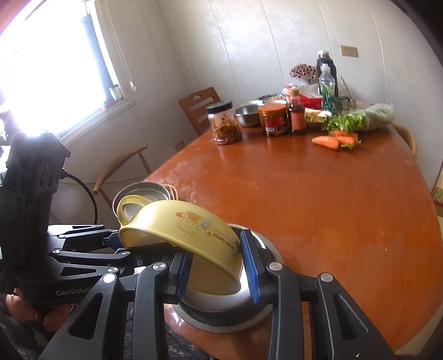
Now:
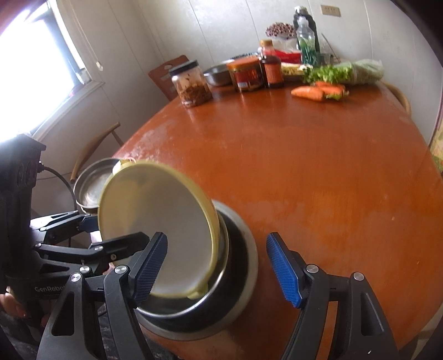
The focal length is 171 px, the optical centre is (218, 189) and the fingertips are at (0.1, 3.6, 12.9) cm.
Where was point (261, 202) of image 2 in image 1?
[285, 235]
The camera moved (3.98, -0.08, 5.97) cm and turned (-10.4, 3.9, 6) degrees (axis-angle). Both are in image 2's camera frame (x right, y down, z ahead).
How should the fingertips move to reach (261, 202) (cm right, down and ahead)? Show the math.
Match in image 1: (285, 235)
Lens distortion: too large to triangulate
Depth ~ 20.9 cm
Right of the camera ~ 5.4 cm
Down from the camera ~ 1.7 cm
Offset = (right, down, depth) - fingertips = (5.4, 1.7, 20.9) - (0.1, 3.6, 12.9) = (5.3, -1.9, 8.0) cm
Is that point where the fingertips would close? no
